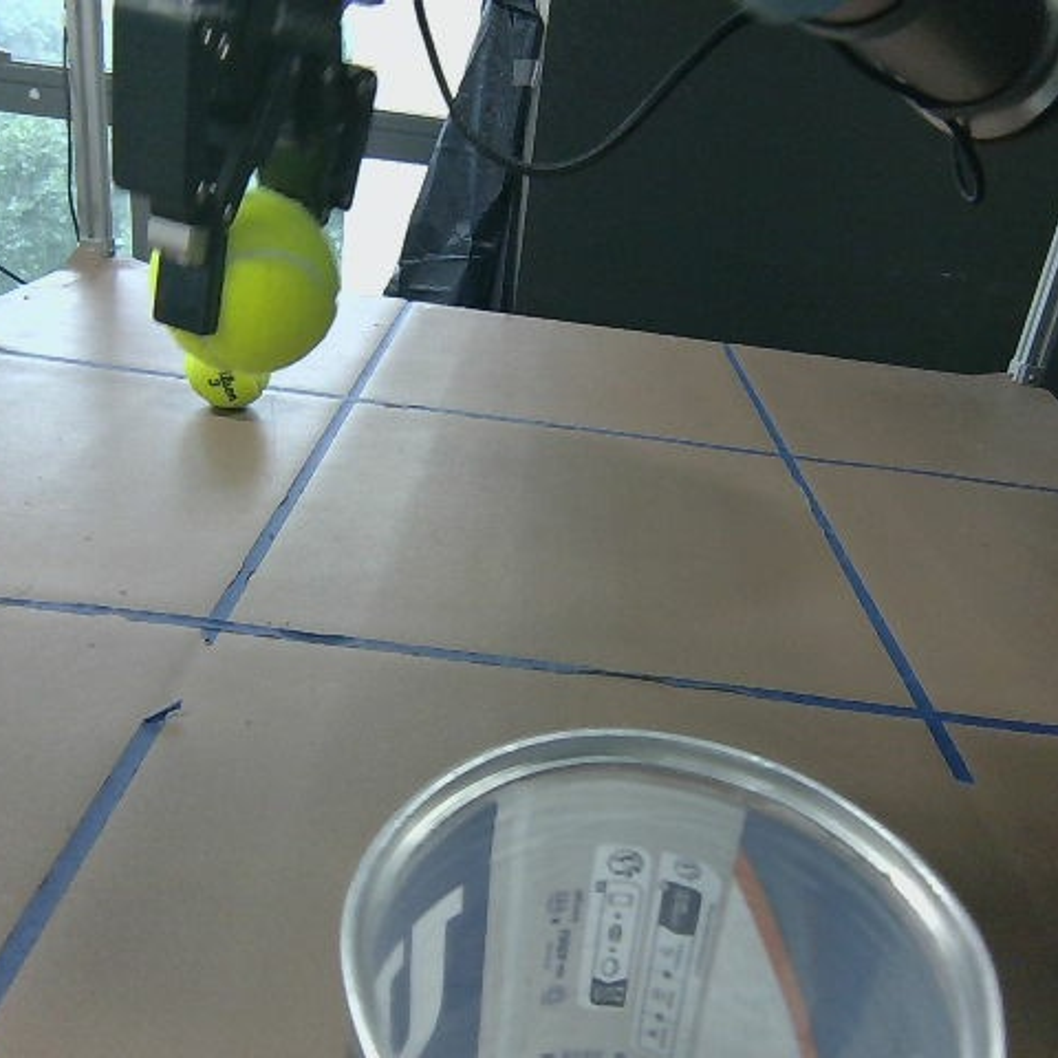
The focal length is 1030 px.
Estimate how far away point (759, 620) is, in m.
0.65
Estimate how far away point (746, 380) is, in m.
1.16
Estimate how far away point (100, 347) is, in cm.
96.4
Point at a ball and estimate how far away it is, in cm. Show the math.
Position in the image: (223, 395)
Endpoints: (187, 377), (258, 394)
Apparent size = √((258 - 187)² + (394 - 377)²) = 73 px
Real size ≈ 5.8 cm
Distance from the camera = focal length · real size / apparent size = 1030 · 5.8 / 73 = 81.8 cm
